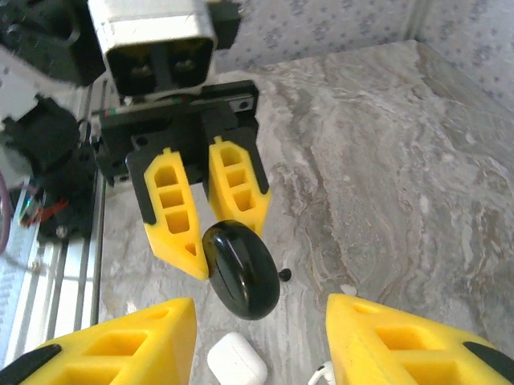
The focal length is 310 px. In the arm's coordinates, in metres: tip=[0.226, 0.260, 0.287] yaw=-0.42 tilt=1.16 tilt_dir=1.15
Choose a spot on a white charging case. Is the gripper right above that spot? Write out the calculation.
White charging case: pixel (237, 361)
Where the gripper would land: below the image
Gap right in the image ~ -0.027 m
Gap up in the image ~ 0.044 m
Image right, in the arm's axes = (cos(yaw), sin(yaw)) = (cos(-0.42), sin(-0.42)) = (0.913, -0.408)
Image up, in the arm's axes = (-sin(yaw), cos(yaw)) = (0.408, 0.913)
Move = gap right * image right + gap up * image up = -0.027 * (0.913, -0.408) + 0.044 * (0.408, 0.913) = (-0.007, 0.051) m
Goal = tip + move = (0.226, 0.260) + (-0.007, 0.051) = (0.219, 0.311) m
Length of the move = sqrt((-0.007)**2 + 0.051**2) = 0.051 m
Lined up (within 0.02 m)? 0.051 >= 0.02, so no
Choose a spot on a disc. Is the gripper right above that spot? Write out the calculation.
Disc: pixel (244, 271)
Where the gripper would land: below the image
Gap right in the image ~ -0.007 m
Gap up in the image ~ 0.028 m
Image right, in the arm's axes = (cos(yaw), sin(yaw)) = (cos(-0.42), sin(-0.42)) = (0.913, -0.408)
Image up, in the arm's axes = (-sin(yaw), cos(yaw)) = (0.408, 0.913)
Move = gap right * image right + gap up * image up = -0.007 * (0.913, -0.408) + 0.028 * (0.408, 0.913) = (0.005, 0.028) m
Goal = tip + move = (0.226, 0.260) + (0.005, 0.028) = (0.231, 0.288) m
Length of the move = sqrt(0.005**2 + 0.028**2) = 0.028 m
Lined up (within 0.02 m)? 0.028 >= 0.02, so no
